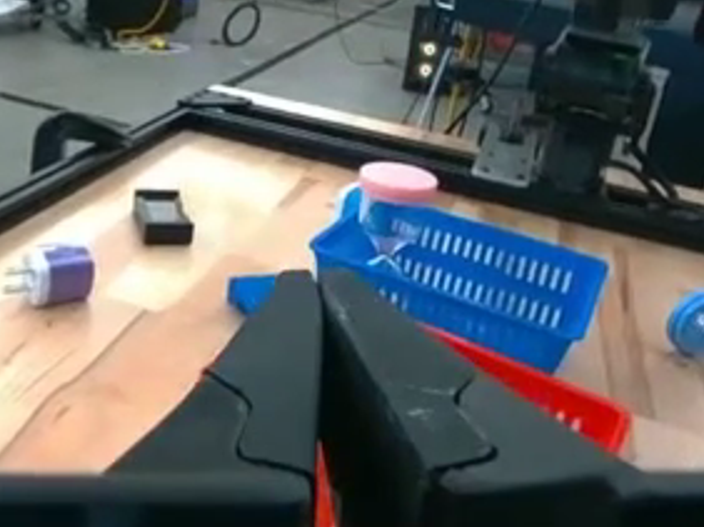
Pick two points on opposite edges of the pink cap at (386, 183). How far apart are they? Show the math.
True size ≈ 4.2 cm
Edges: (360, 183), (435, 183)
Apparent size = 435 - 360 = 75 px
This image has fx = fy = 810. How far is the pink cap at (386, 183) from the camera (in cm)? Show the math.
Distance from the camera = focal length × true size / apparent size = 810 × 4.2 / 75 = 45.4 cm
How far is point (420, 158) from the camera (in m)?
0.768
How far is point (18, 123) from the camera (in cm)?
324.9
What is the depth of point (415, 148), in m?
0.790
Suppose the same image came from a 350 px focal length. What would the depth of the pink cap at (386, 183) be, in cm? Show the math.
Distance from the camera = focal length × true size / apparent size = 350 × 4.2 / 75 = 19.6 cm
